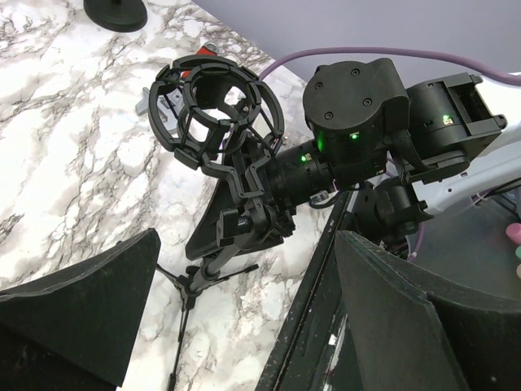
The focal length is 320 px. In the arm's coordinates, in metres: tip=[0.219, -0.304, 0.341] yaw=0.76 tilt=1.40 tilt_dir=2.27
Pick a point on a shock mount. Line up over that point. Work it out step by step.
Shock mount: at (212, 106)
Spot straight below the gripper: (171, 327)
Gap right in the picture ≈ -0.016 m (measured parallel to the ground, though from here the point appears right of the landing spot)
Gap up in the picture ≈ 0.127 m
Picture right, in the arm's axes = (cos(yaw), sin(yaw)) = (cos(0.76), sin(0.76)) = (0.725, 0.689)
Picture up, in the arm's axes = (-sin(yaw), cos(yaw)) = (-0.689, 0.725)
Move = gap right × picture right + gap up × picture up = -0.016 × (0.725, 0.689) + 0.127 × (-0.689, 0.725) = (-0.099, 0.081) m
Goal = tip + move = (0.219, -0.304) + (-0.099, 0.081) = (0.120, -0.223) m
Distance to move = √((-0.099)² + 0.081²) = 0.128 m
Lined up to begin with (within 0.02 m)? 0.128 ≥ 0.02, so no
